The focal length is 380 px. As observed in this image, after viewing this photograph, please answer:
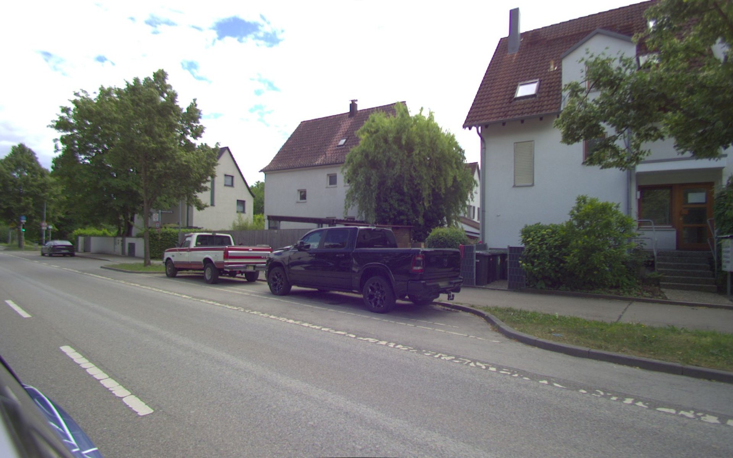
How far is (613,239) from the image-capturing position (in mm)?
10303

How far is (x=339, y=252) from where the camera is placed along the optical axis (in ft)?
29.9

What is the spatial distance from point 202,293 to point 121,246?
27869mm

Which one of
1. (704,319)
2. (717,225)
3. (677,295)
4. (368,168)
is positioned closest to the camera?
(704,319)

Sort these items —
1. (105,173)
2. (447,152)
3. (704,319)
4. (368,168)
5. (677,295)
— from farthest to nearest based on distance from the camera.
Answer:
(105,173)
(447,152)
(368,168)
(677,295)
(704,319)

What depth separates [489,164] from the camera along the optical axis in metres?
14.9

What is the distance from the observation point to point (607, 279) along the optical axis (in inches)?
393

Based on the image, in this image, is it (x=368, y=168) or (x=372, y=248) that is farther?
(x=368, y=168)

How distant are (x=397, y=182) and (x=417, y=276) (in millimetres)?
10660

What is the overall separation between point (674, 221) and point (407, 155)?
1039 centimetres

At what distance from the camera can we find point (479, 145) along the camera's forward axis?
15.0 meters

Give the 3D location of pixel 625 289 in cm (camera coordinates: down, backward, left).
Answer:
(154, -980, -681)

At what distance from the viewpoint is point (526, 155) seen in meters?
14.2

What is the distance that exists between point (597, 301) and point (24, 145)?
64388 mm

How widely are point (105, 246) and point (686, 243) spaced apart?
42349 mm

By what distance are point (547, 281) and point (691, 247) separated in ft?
18.2

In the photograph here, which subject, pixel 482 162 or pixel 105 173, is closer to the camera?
pixel 482 162

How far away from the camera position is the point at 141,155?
19.6 metres

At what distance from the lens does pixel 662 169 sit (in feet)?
38.2

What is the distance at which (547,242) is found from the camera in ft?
35.1

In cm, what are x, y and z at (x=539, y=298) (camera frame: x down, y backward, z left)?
(176, -981, -459)

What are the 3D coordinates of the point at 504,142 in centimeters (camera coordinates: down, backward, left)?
(-318, -1461, -552)

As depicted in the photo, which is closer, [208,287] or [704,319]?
[704,319]
